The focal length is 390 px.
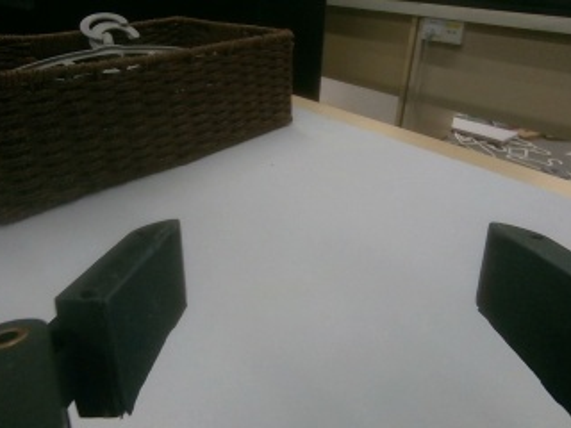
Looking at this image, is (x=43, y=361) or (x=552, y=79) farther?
(x=552, y=79)

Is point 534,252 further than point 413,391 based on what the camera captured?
No

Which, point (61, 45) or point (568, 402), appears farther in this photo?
point (61, 45)

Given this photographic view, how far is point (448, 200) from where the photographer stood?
38.6 cm

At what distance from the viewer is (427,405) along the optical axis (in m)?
0.207

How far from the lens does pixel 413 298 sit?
274 millimetres

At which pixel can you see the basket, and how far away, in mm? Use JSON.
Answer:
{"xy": [113, 107], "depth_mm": 370}

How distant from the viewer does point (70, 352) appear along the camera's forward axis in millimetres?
68

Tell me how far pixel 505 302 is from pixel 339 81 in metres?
2.132

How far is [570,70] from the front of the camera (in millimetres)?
1371

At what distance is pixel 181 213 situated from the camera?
1.191 ft

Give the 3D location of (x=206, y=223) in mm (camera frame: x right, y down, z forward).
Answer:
(-70, 9, 348)

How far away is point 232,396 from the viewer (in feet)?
0.694

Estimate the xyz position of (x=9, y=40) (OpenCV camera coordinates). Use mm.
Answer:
(-348, -220, 497)

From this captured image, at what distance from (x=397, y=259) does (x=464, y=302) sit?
60 mm

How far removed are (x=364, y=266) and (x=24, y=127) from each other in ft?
0.986

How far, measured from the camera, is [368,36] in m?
1.851

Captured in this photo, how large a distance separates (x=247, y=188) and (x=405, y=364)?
0.785 feet
